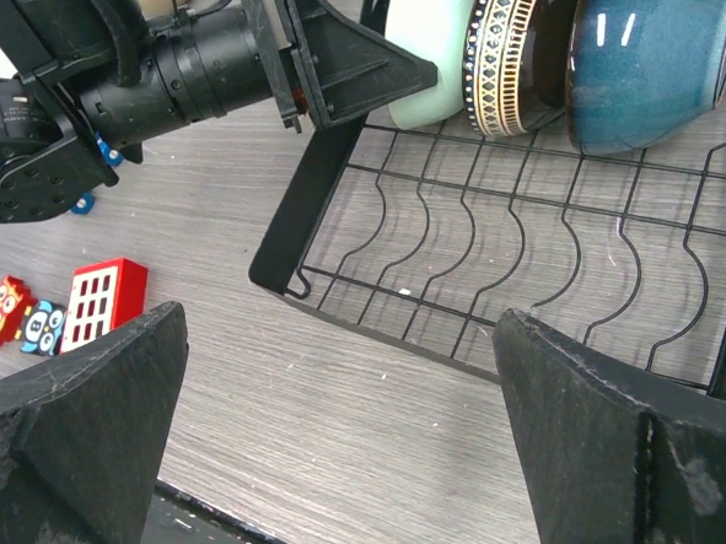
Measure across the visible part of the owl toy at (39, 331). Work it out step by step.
Physical size ~ 5.1 cm
Edges: (34, 353), (46, 301)
Apparent size = sqrt((46 - 34)**2 + (353 - 301)**2) = 53 px
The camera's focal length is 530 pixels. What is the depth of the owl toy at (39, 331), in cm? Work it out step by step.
Depth = focal length * physical size / apparent size = 530 * 5.1 / 53 = 51.0 cm
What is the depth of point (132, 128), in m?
0.30
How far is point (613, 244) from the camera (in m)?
0.34
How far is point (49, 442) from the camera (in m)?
0.08
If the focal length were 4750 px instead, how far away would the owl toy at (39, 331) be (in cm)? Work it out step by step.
Depth = focal length * physical size / apparent size = 4750 * 5.1 / 53 = 457.1 cm
